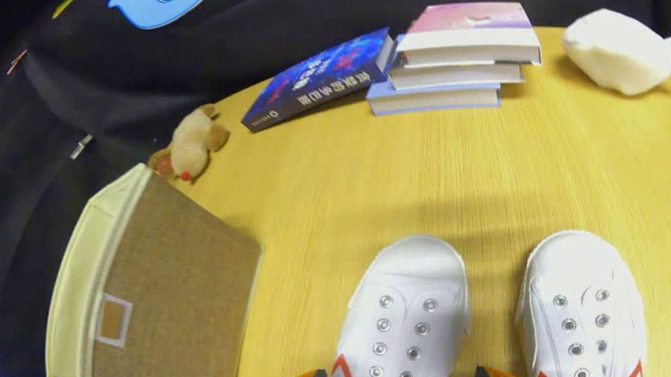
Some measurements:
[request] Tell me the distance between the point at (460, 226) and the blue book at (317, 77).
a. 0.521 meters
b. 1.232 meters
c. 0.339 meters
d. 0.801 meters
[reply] c
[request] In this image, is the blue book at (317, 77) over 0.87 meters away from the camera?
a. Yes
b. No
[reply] b
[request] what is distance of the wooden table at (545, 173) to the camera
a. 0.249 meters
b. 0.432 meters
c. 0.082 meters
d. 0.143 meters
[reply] a
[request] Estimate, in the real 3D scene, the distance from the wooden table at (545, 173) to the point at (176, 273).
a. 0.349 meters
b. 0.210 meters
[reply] a
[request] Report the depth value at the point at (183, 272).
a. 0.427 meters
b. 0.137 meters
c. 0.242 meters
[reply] c
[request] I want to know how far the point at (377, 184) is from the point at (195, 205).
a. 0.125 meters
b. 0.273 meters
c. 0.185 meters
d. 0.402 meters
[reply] c
